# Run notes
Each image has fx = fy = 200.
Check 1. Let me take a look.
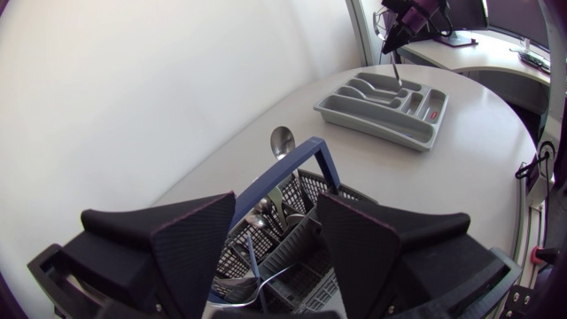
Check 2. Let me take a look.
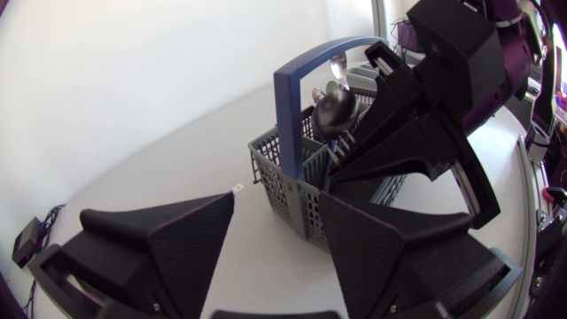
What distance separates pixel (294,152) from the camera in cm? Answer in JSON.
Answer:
{"value_cm": 15.7}
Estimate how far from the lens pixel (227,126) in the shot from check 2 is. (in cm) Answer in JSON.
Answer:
{"value_cm": 54.5}
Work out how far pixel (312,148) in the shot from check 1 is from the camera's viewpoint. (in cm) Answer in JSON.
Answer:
{"value_cm": 20.4}
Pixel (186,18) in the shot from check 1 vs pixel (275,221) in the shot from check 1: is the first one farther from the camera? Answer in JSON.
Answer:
{"value": true}
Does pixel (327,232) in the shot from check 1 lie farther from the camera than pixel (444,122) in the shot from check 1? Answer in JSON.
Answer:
{"value": false}
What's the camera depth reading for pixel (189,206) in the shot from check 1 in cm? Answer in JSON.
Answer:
{"value_cm": 7.3}
